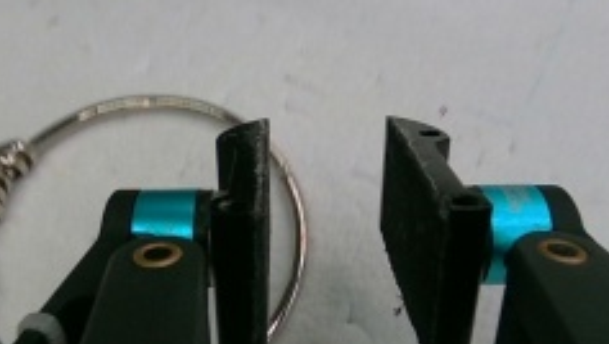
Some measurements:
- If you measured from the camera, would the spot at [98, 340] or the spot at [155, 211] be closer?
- the spot at [98, 340]
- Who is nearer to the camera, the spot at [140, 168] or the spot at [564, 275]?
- the spot at [564, 275]
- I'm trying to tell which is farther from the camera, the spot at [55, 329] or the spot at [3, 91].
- the spot at [3, 91]
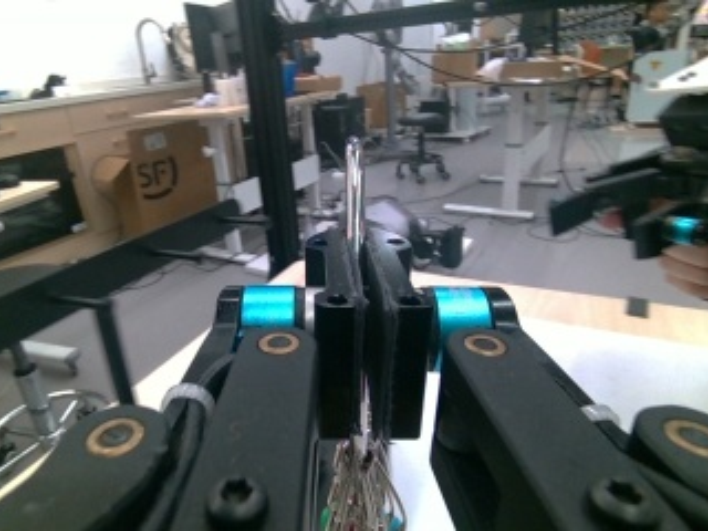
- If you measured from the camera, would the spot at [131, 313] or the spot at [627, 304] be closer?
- the spot at [627, 304]
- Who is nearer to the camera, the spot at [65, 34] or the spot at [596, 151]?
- the spot at [65, 34]
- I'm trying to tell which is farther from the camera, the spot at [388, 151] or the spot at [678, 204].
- the spot at [388, 151]
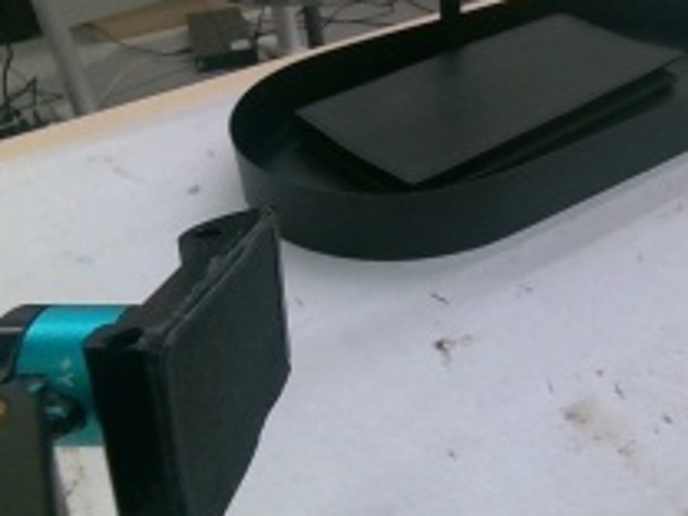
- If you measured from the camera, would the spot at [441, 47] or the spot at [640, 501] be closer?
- the spot at [640, 501]
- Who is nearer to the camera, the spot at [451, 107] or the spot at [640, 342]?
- the spot at [640, 342]
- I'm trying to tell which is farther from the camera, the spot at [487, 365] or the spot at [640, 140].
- the spot at [640, 140]
